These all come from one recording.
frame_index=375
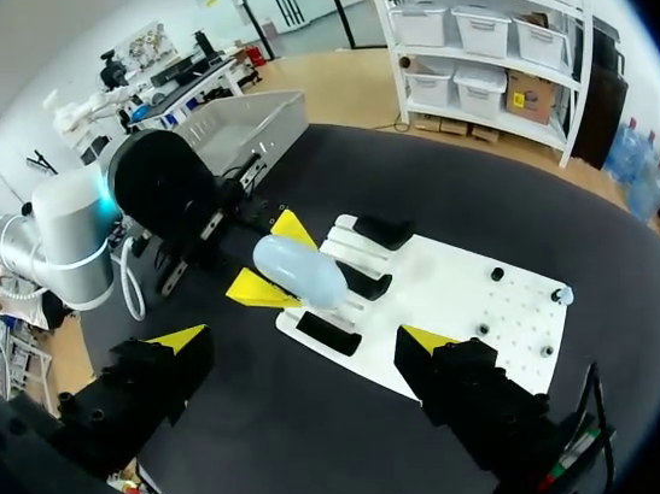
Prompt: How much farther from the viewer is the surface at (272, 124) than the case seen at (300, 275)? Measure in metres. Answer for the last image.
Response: 0.261 meters

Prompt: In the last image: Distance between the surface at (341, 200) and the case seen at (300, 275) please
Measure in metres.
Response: 0.236 meters

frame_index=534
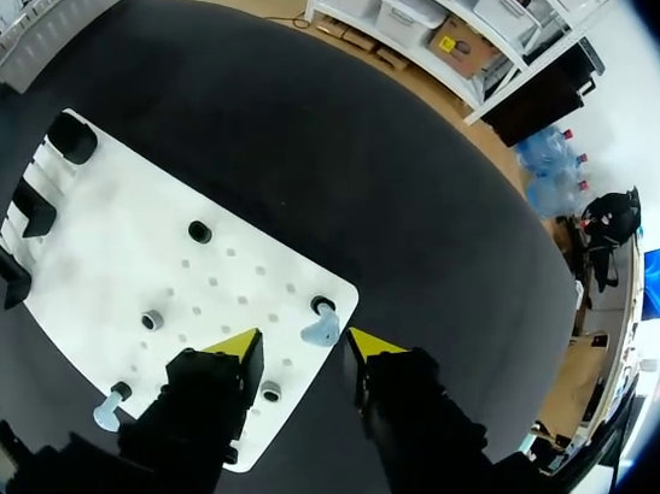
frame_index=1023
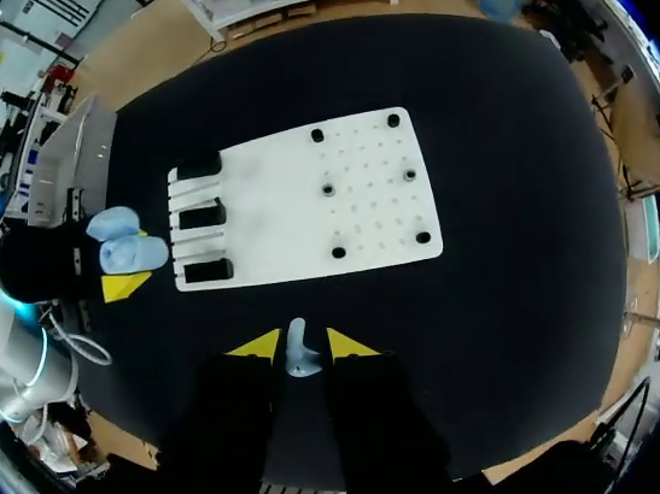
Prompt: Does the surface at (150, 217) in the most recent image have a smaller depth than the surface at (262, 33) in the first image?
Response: yes

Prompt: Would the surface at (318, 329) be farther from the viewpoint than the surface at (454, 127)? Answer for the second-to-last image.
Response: no

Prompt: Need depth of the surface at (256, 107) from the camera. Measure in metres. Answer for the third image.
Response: 0.265 meters

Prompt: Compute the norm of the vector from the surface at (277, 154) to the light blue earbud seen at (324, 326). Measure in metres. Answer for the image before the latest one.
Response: 0.110 meters

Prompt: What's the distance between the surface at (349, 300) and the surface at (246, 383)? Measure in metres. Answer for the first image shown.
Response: 0.146 meters

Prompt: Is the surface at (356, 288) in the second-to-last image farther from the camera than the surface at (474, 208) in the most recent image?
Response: no

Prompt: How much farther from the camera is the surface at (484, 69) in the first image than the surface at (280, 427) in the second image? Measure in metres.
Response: 0.921 meters

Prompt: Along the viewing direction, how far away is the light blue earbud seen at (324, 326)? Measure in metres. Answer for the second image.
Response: 0.112 meters

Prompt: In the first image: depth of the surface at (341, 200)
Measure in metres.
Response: 0.340 meters

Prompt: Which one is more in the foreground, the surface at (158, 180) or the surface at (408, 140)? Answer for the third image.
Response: the surface at (408, 140)

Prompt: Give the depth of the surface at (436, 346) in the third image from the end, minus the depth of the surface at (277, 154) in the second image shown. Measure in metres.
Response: -0.071 meters

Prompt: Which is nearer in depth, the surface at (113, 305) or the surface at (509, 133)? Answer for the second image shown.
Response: the surface at (113, 305)

